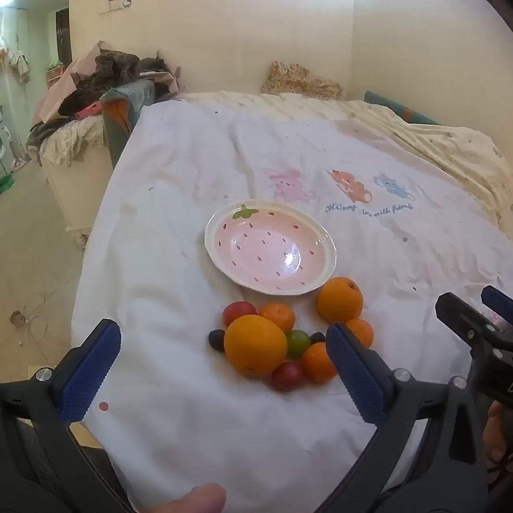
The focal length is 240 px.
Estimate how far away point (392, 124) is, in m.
0.868
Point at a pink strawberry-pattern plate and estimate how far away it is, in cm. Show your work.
Position in the image: (268, 246)
Opposite edges: (206, 226), (334, 269)
Size in the image = sqrt((334 - 206)**2 + (269 - 226)**2) = 135 px
Actual size ~ 19.9 cm
Distance = focal length * actual size / size in the image = 240 * 19.9 / 135 = 35.4 cm
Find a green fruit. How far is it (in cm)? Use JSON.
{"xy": [298, 341], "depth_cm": 24.2}
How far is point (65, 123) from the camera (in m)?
0.626
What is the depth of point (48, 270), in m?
0.929
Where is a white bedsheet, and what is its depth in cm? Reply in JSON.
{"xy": [182, 423], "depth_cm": 17.7}
